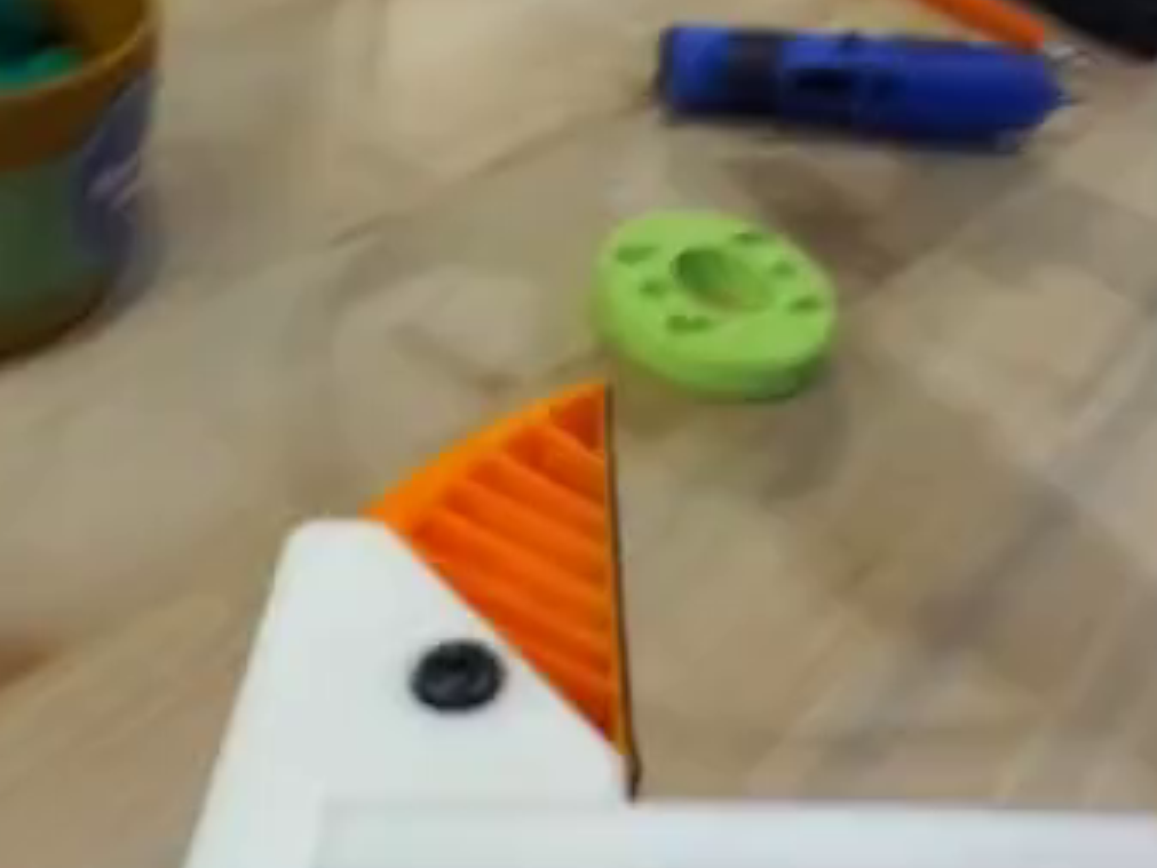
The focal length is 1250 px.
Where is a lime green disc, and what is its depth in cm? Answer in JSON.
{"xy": [712, 293], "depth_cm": 46.8}
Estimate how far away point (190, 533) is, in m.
0.34
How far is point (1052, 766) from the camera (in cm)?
35.7
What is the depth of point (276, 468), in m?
0.36
